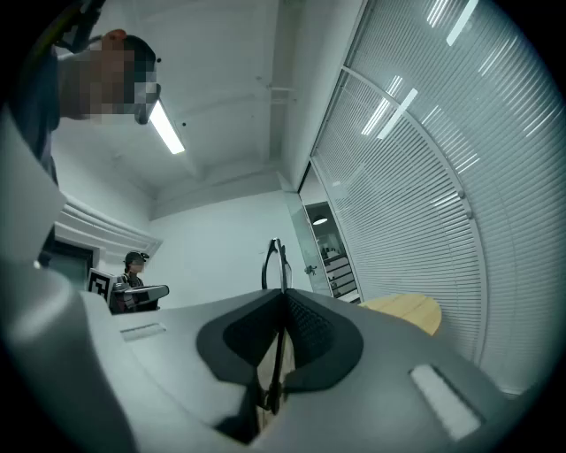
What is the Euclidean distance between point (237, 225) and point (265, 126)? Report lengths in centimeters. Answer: Looks like 178.2 cm.
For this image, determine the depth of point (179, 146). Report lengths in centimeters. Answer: Maybe 131.5 cm.
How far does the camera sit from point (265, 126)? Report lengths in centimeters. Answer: Point (265, 126) sits about 196.0 cm away.
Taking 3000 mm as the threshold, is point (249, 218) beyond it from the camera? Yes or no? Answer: No.
